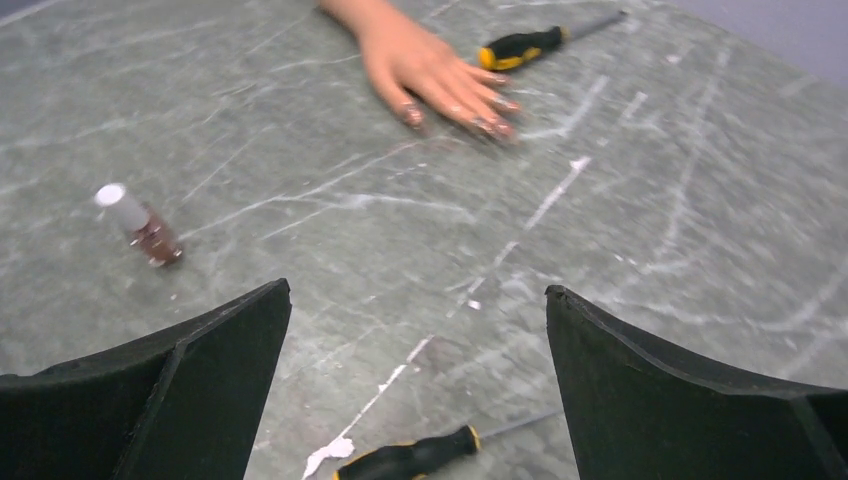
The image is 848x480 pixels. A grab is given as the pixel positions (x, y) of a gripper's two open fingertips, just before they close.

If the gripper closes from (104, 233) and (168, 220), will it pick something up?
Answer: Yes

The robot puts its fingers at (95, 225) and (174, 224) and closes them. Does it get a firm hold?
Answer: Yes

